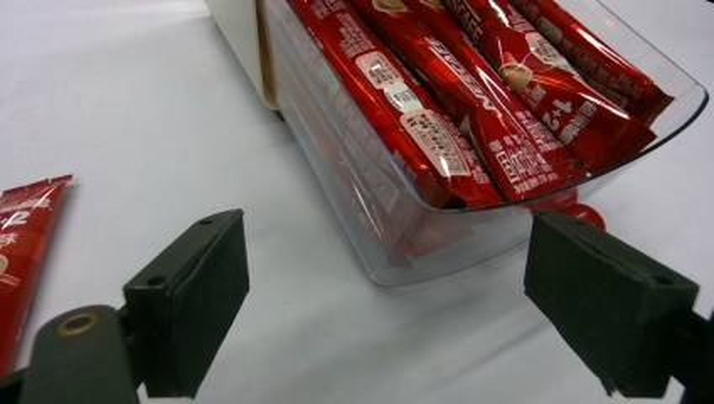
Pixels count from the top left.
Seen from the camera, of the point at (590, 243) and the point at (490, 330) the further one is the point at (490, 330).
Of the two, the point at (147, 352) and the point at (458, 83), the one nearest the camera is the point at (147, 352).
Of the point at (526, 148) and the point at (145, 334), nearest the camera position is the point at (145, 334).
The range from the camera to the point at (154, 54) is 230 mm.
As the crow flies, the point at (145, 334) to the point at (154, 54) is 223 mm.
